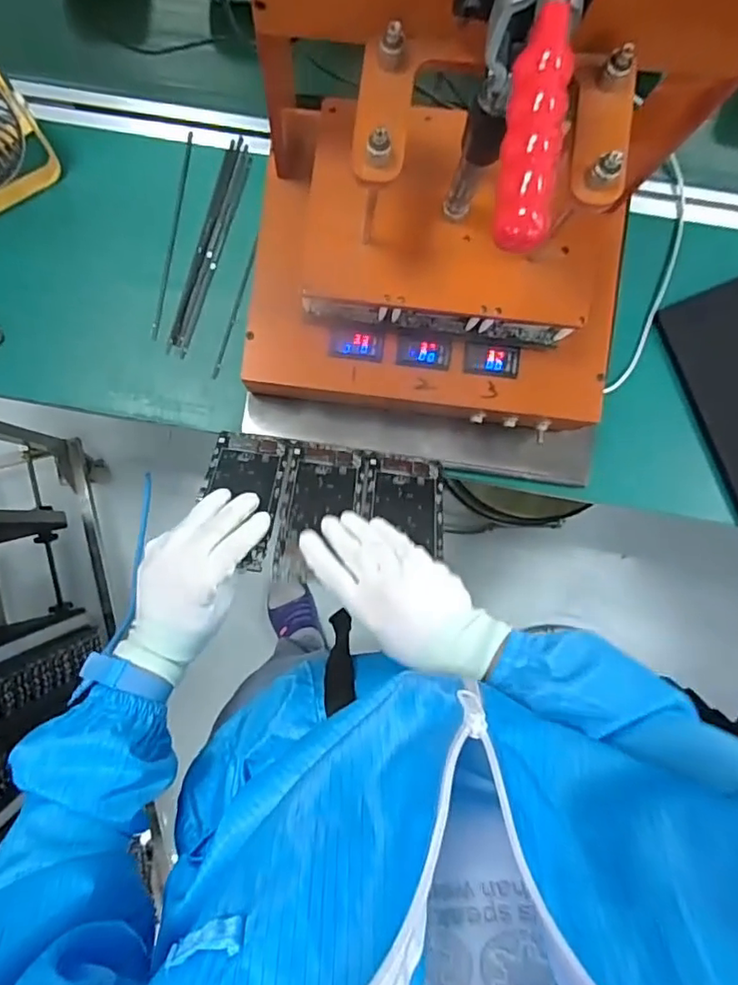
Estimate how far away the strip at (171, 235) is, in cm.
59.5
